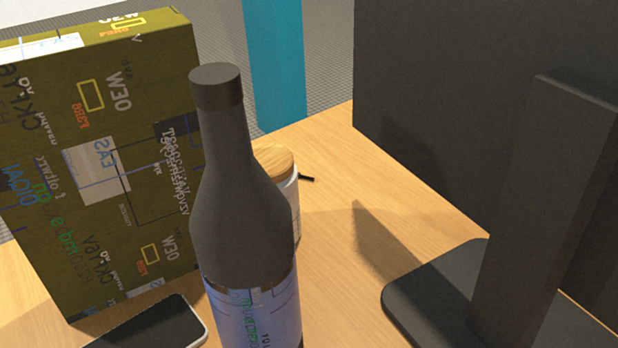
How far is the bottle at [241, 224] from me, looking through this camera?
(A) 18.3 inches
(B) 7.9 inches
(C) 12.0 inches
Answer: C
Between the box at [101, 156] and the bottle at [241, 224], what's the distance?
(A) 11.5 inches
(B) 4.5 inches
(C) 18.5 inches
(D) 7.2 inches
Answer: D
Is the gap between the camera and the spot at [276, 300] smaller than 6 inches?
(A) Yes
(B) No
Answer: B
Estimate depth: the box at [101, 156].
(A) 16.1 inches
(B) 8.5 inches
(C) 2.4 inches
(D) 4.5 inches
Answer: A
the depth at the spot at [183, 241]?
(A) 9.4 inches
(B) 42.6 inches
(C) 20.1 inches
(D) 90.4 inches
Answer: C
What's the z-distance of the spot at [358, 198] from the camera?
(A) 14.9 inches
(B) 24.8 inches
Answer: B
